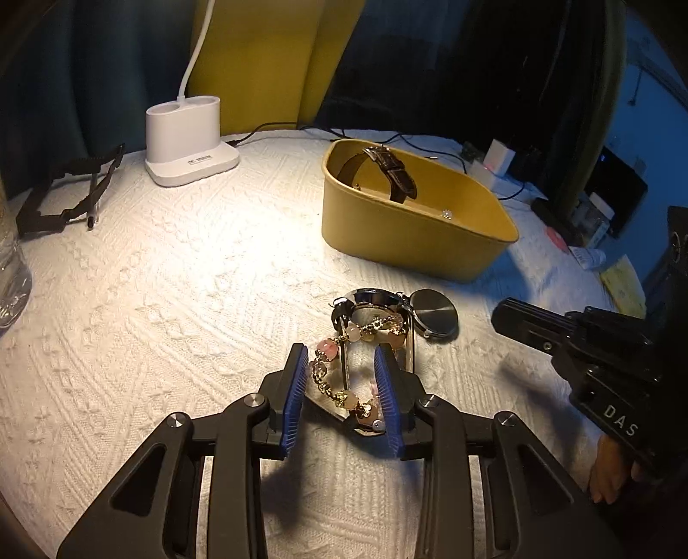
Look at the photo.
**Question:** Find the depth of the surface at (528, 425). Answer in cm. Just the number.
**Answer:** 12.7

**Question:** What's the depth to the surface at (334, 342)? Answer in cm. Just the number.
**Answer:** 12.5

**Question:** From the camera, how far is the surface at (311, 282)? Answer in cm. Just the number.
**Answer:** 17.3

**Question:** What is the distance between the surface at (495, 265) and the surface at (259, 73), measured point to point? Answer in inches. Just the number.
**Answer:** 14.9

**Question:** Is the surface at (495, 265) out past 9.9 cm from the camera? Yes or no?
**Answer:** Yes.

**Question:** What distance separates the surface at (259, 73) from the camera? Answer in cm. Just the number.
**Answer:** 26.5

